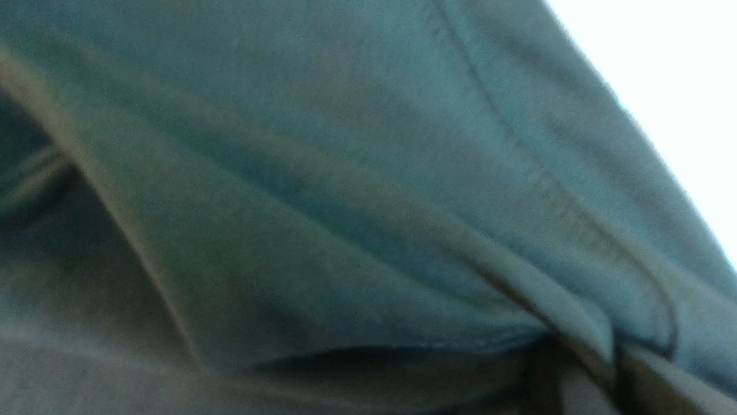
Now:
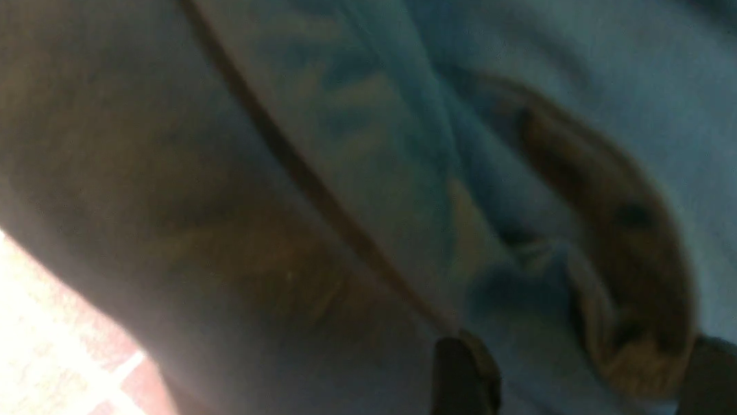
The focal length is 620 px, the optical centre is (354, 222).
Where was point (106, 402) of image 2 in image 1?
out of view
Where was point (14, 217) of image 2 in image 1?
out of view
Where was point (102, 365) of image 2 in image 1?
out of view
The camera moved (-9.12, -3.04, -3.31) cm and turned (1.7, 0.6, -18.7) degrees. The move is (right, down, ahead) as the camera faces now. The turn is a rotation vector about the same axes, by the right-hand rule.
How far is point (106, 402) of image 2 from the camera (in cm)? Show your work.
In image 1: out of view, so can't triangulate
Depth by eye ≈ 16.4 cm
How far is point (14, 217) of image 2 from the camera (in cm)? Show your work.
In image 1: out of view, so can't triangulate
Depth by eye ≈ 15.3 cm
